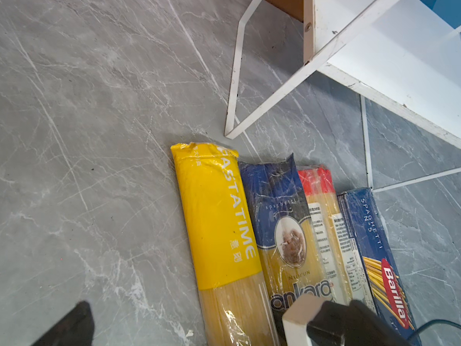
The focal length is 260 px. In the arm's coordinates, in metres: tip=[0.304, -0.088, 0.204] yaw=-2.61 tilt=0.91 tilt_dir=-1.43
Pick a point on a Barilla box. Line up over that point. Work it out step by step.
Barilla box: at (356, 200)
Going straight down, the gripper lands at: (131, 289)
Gap right in the image ≈ 0.300 m
Gap up in the image ≈ 0.103 m
Image right, in the arm's axes = (cos(yaw), sin(yaw)) = (cos(-2.61), sin(-2.61)) = (-0.862, -0.507)
Image up, in the arm's axes = (-sin(yaw), cos(yaw)) = (0.507, -0.862)
Move = gap right × image right + gap up × image up = 0.300 × (-0.862, -0.507) + 0.103 × (0.507, -0.862) = (-0.206, -0.241) m
New position = tip + move = (0.304, -0.088) + (-0.206, -0.241) = (0.098, -0.329) m
Distance to move = √((-0.206)² + (-0.241)²) = 0.317 m
Already lined up (within 0.02 m)? 0.317 ≥ 0.02, so no
